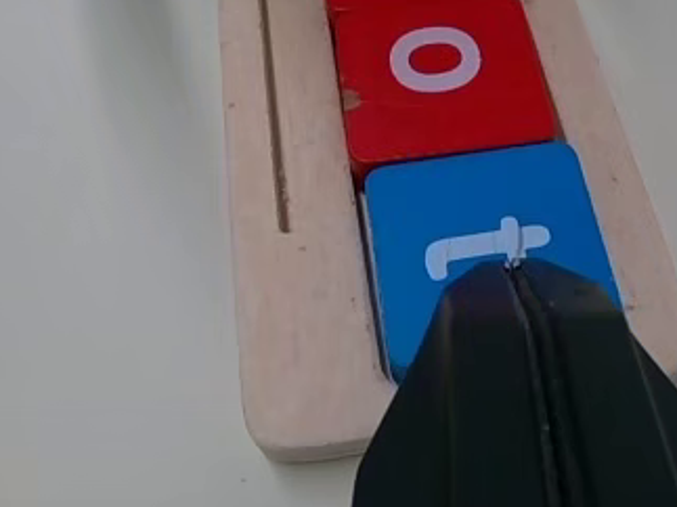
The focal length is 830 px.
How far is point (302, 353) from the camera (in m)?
0.116
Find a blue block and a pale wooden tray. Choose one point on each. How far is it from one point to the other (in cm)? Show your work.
Blue block: pixel (485, 200), depth ≈ 11.8 cm
Pale wooden tray: pixel (317, 390), depth ≈ 11.3 cm
Offset in the image plane ≈ 3.5 cm
Depth offset = 11.8 - 11.3 = 0.5 cm
Distance = sqrt(offset in the image plane^2 + depth offset^2) = sqrt(3.5^2 + 0.5^2) = 3.5 cm
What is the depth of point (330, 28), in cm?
14.0
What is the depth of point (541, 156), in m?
0.121
